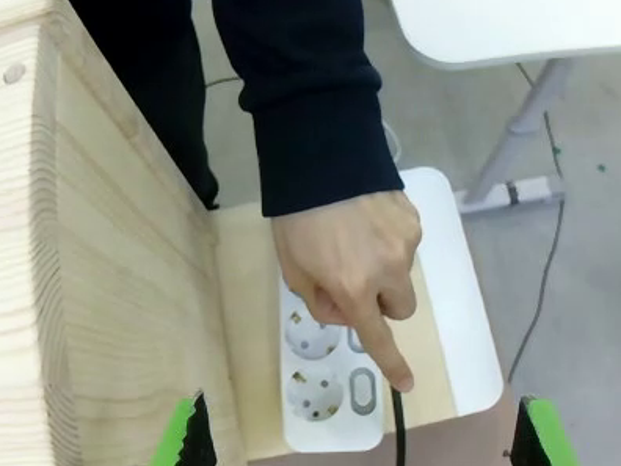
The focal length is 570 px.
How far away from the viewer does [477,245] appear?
1.426 meters

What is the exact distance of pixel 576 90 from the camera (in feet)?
5.042

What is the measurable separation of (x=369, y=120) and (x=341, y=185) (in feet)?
0.133

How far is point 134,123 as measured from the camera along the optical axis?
10.22 inches

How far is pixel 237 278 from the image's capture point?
1.433 ft

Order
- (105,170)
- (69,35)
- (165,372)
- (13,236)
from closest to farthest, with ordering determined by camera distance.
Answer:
(13,236) → (69,35) → (105,170) → (165,372)

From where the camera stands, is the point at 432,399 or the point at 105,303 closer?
the point at 105,303

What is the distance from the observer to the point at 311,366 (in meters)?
0.379

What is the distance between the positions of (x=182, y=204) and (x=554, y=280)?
1253 millimetres

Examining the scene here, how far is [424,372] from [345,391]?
0.072 m

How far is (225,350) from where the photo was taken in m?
0.414

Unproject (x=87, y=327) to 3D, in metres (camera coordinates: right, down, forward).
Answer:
(-0.072, 0.030, 0.172)

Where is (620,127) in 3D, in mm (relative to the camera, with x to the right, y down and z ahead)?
(913, -320, 1493)

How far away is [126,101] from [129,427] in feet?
0.469

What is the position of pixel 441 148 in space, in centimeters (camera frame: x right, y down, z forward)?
(36.0, -23.6, 153.1)

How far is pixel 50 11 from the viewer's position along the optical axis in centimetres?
16.6

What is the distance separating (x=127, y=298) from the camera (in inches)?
8.55

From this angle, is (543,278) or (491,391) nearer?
(491,391)

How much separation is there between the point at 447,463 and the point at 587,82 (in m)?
1.474

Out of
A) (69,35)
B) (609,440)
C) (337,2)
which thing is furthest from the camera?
(609,440)

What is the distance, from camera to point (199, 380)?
311 mm

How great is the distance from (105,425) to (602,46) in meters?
0.625
